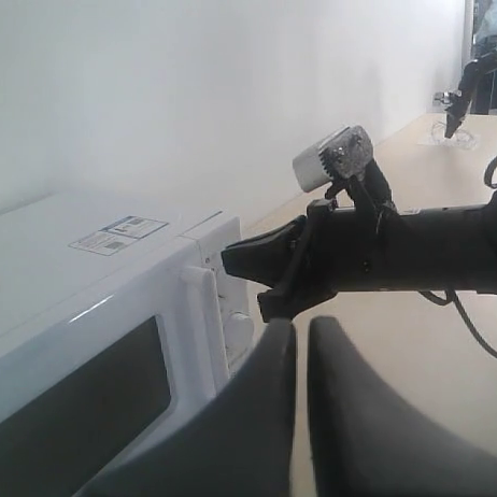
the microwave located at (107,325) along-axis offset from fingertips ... 12 inches.
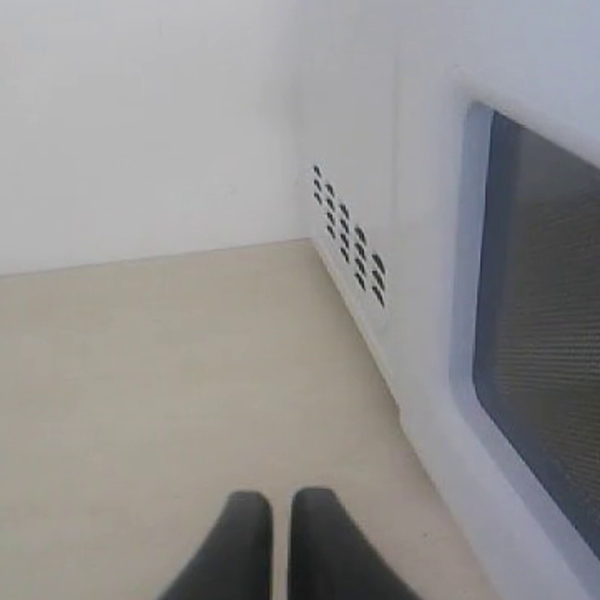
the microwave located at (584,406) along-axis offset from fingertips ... 6 inches.
